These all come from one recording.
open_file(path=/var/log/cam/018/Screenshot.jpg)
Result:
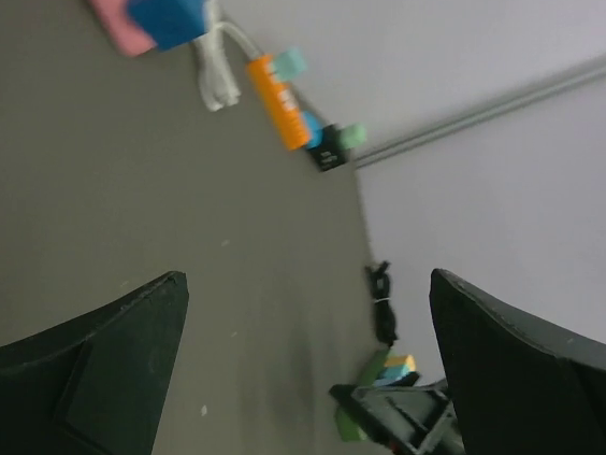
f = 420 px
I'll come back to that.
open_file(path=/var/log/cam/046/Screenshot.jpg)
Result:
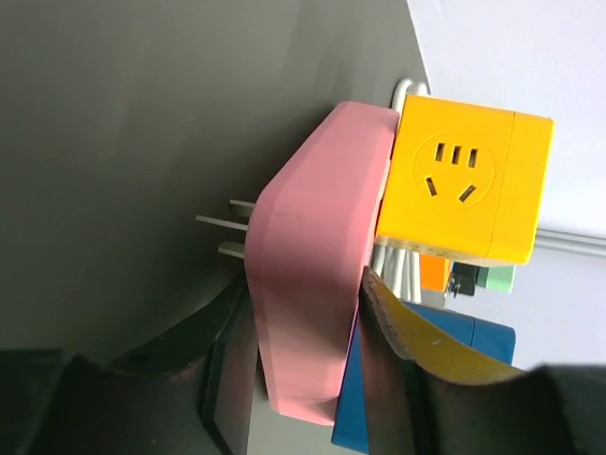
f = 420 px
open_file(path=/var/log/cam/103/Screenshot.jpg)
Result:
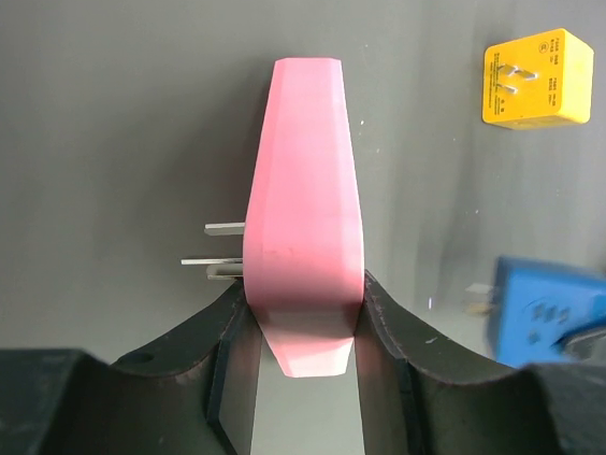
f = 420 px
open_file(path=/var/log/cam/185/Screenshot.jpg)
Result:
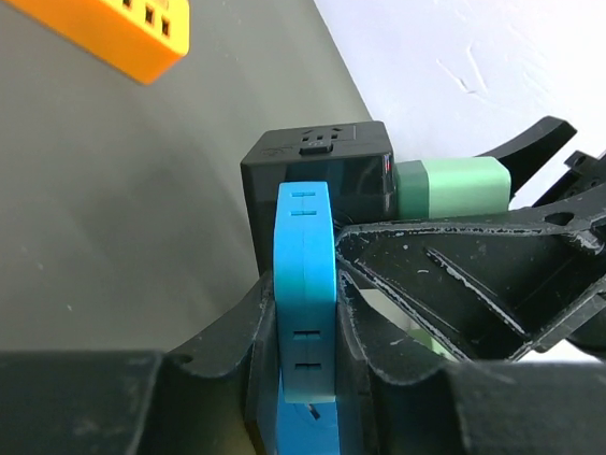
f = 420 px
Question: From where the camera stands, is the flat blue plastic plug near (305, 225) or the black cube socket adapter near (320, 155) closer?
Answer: The flat blue plastic plug.

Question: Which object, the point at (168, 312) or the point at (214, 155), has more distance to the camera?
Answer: The point at (214, 155).

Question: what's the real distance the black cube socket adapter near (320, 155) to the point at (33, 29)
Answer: ~14.1 cm.

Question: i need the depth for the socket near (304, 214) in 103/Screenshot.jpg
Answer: ~10.3 cm.

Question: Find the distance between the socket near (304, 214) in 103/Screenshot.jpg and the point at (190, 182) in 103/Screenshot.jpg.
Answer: ~9.4 cm.

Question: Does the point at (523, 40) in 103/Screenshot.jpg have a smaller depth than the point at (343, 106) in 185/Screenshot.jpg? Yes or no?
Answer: Yes.

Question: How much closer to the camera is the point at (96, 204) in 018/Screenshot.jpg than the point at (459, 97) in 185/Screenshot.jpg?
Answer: 19.3 cm.

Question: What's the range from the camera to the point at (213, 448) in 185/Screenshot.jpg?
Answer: ~5.7 cm.

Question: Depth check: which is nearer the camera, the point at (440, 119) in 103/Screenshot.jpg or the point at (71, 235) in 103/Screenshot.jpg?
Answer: The point at (71, 235) in 103/Screenshot.jpg.

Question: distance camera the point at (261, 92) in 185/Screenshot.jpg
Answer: ~33.2 cm.

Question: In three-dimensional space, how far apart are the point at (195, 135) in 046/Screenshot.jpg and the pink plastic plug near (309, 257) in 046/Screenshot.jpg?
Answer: ~5.5 cm.

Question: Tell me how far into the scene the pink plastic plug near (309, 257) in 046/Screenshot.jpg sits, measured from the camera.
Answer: ~10.1 cm.

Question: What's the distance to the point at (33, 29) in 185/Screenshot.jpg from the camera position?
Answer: ~18.4 cm.

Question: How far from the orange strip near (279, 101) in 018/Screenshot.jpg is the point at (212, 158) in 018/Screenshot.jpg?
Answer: ~22.6 cm.

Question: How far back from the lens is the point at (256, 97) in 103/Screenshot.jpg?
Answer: ~19.9 cm.

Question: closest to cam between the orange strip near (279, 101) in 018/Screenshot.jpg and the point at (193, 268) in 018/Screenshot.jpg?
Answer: The point at (193, 268) in 018/Screenshot.jpg.

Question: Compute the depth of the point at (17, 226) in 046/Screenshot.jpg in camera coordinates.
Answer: ~8.5 cm.

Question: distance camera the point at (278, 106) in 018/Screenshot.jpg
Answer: ~70.1 cm.

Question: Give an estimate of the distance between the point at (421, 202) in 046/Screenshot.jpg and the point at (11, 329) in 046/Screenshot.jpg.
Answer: ~12.3 cm.

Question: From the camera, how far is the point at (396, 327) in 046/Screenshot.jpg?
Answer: ~9.2 cm.

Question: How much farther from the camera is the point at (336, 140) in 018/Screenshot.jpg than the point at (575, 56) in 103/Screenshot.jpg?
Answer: 49.7 cm.

